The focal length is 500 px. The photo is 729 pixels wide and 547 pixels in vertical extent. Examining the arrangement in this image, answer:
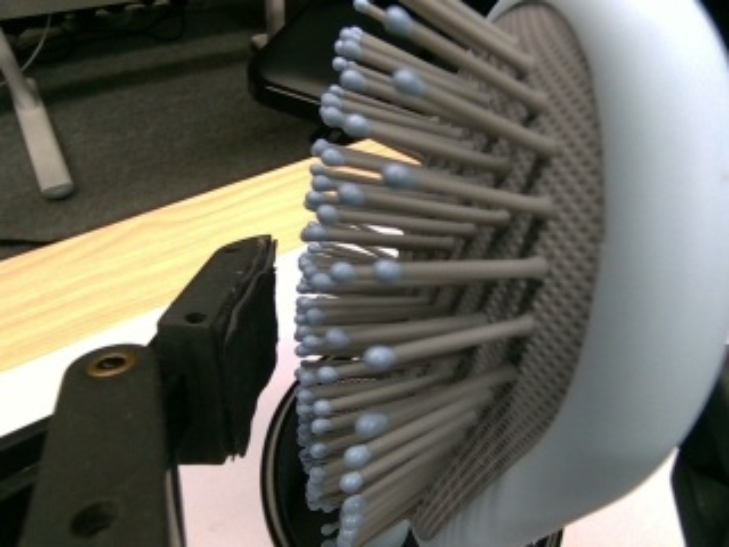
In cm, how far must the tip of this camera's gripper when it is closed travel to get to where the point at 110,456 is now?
7.1

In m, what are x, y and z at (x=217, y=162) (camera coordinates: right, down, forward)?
(-0.385, -0.290, 1.306)

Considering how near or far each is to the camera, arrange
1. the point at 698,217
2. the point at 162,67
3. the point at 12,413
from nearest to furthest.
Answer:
the point at 698,217, the point at 12,413, the point at 162,67

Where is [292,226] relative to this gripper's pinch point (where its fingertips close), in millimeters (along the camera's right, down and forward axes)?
(-64, -36, 250)

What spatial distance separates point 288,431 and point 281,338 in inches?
5.12

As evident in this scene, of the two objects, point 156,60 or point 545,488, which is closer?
point 545,488

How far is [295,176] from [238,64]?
1.373 m

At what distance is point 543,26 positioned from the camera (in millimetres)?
48

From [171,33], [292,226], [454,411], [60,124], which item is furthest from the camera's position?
[171,33]

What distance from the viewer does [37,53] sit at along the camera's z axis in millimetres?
1510

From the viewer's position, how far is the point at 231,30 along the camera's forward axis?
1.711 metres

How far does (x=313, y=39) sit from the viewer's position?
90.8 cm

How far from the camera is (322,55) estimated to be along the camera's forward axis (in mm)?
881

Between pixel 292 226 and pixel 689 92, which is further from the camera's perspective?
pixel 292 226

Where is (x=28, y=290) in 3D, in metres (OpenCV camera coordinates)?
(-0.209, 0.011, 0.309)

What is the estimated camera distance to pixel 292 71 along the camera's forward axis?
845mm

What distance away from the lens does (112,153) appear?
128.8cm

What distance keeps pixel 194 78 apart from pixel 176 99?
0.117 meters

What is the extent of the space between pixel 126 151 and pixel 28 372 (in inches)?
46.93

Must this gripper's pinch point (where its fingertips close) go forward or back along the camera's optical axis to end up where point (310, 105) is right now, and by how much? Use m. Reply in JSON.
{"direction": "forward", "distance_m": 0.720}

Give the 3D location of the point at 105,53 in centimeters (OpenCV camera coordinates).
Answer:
(-81.6, -69.5, 156.8)

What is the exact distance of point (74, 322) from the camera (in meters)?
0.297

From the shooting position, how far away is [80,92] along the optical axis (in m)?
1.432

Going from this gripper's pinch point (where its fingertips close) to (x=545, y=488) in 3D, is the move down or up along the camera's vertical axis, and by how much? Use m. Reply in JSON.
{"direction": "down", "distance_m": 0.020}

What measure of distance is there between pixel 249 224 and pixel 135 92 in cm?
133.9

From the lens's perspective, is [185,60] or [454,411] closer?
[454,411]

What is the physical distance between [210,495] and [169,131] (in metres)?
1.321
